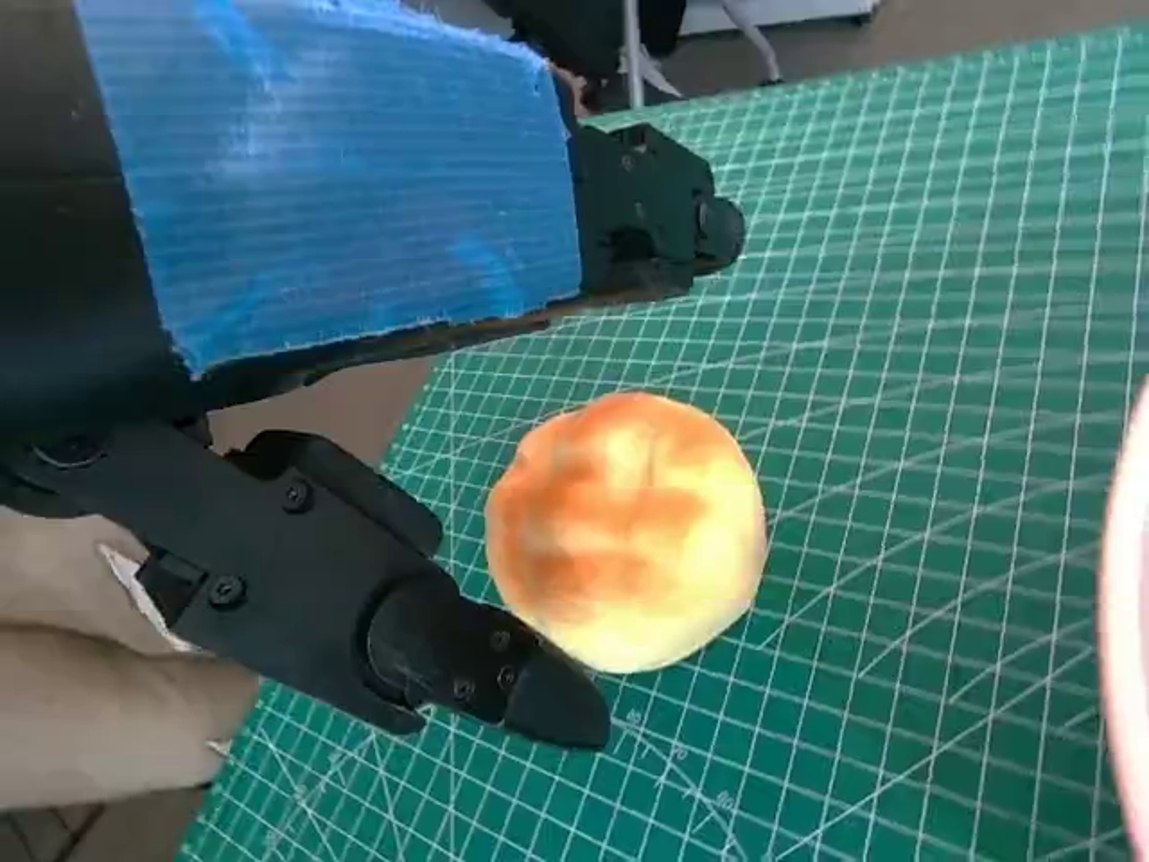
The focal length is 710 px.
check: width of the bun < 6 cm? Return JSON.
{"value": false}
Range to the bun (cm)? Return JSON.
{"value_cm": 16.6}
